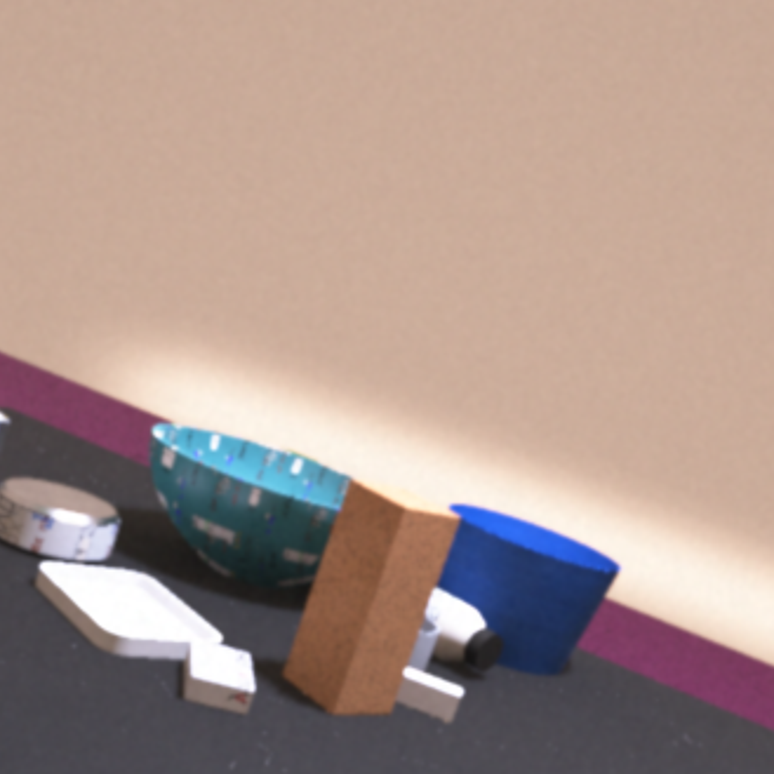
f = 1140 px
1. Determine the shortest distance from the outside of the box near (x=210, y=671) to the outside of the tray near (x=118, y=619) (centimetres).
0.5
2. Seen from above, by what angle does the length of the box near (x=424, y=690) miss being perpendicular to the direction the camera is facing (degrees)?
10
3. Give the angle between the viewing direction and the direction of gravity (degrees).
87
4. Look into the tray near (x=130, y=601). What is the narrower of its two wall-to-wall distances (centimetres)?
7.5
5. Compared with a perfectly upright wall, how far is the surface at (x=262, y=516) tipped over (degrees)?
20
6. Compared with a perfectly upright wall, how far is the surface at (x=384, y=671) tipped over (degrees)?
0
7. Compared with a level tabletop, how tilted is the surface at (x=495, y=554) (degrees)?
81
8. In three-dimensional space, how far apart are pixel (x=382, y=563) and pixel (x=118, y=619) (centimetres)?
17.0
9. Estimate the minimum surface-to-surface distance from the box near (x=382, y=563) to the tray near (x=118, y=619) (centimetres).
4.3
